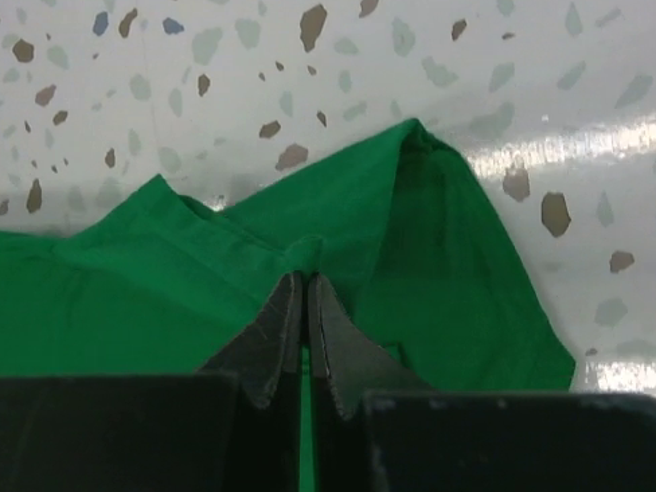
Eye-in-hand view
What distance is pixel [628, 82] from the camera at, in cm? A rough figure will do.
23 centimetres
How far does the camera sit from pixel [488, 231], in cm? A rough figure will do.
25 centimetres
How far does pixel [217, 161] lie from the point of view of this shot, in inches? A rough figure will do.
12 inches
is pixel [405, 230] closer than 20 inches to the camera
yes
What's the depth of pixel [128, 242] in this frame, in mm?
297 millimetres
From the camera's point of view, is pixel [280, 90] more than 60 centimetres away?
no
